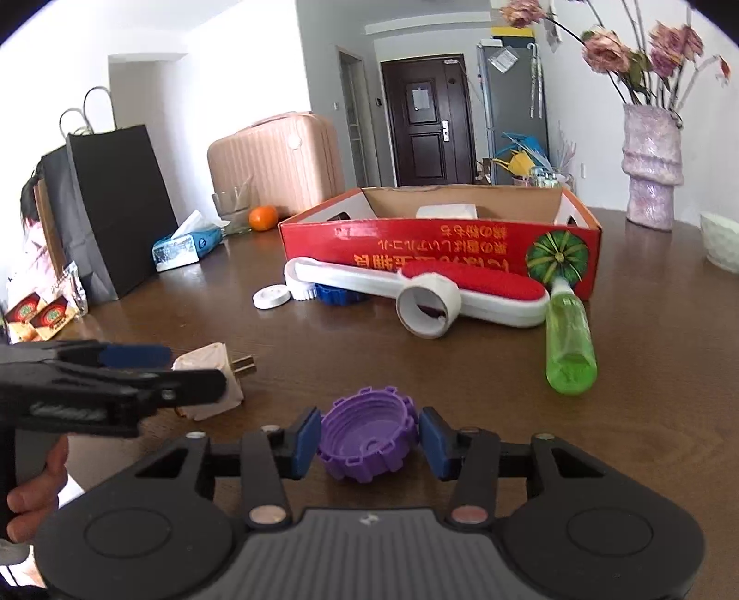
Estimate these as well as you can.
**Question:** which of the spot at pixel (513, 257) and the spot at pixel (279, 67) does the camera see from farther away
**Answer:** The spot at pixel (279, 67).

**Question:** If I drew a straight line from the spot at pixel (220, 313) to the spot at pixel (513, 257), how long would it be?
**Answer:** 0.303 m.

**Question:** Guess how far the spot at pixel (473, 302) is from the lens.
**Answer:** 0.250 m.

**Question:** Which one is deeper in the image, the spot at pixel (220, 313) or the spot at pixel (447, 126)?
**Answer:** The spot at pixel (447, 126).

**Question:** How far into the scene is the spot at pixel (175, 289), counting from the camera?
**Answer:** 0.462 m.

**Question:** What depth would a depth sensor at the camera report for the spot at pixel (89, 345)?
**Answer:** 0.176 m.

